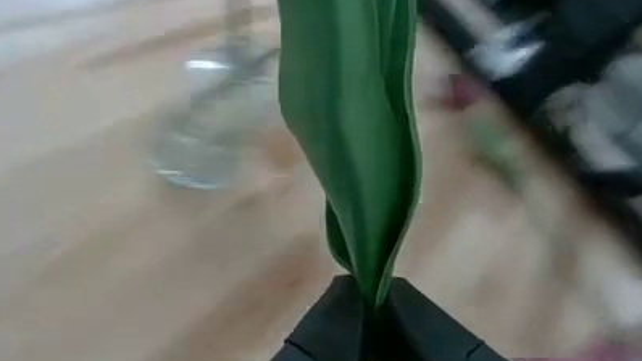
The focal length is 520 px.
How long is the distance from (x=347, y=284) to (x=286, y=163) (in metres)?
0.32

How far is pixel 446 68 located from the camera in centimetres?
64.5

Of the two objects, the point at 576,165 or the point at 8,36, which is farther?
the point at 576,165

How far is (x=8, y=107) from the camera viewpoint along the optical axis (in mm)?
321

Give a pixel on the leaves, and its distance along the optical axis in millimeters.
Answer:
(352,112), 95 millimeters

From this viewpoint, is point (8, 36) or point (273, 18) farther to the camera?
point (273, 18)

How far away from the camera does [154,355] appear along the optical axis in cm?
28.1

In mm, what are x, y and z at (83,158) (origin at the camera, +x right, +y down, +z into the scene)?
(-148, -13, 327)

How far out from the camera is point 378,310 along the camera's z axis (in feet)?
0.29

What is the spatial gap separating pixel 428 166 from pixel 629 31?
0.904 ft

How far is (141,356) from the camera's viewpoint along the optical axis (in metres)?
0.28

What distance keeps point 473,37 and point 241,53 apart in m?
0.47

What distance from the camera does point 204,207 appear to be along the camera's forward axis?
0.35 m

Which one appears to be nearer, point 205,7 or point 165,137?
point 165,137

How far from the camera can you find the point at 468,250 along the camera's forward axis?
0.47 meters

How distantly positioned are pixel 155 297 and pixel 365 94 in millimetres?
244

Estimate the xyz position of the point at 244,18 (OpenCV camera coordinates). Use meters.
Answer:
(-0.071, -0.149, 0.494)

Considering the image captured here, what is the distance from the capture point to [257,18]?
19.80 inches
